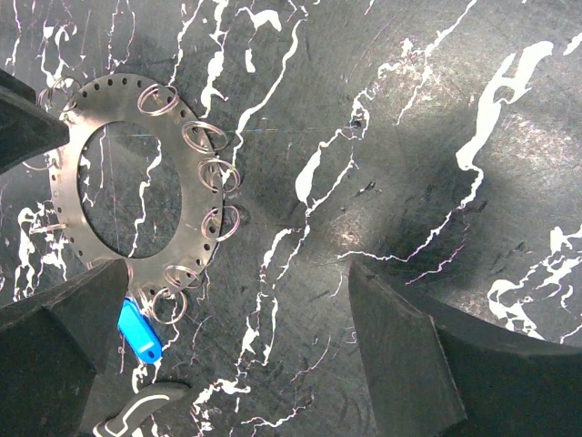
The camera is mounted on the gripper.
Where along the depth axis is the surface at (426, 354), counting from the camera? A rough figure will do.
85 mm from the camera.
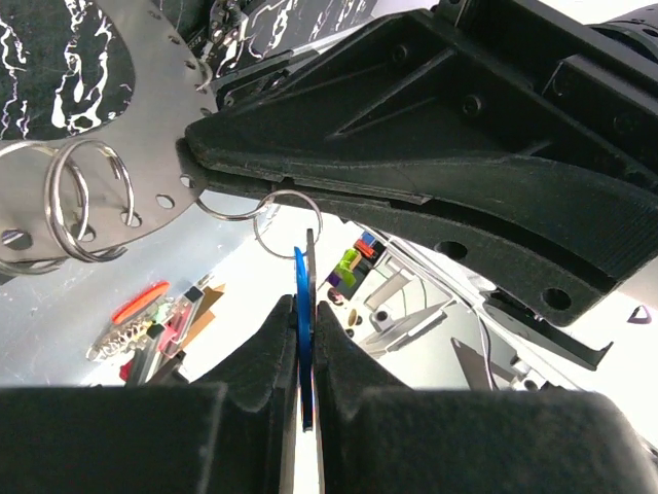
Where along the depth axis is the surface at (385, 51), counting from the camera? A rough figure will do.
141 mm from the camera.
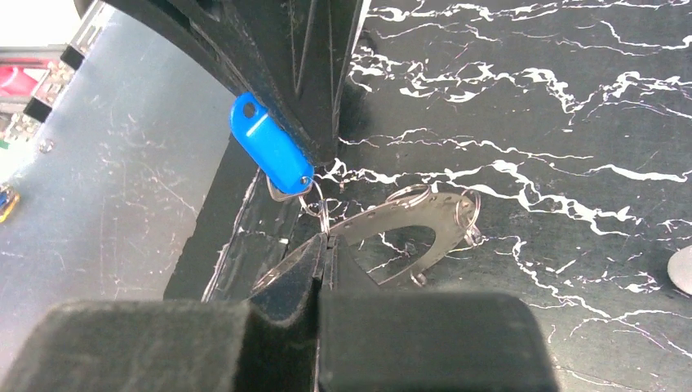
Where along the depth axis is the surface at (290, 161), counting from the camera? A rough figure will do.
150 mm from the camera.
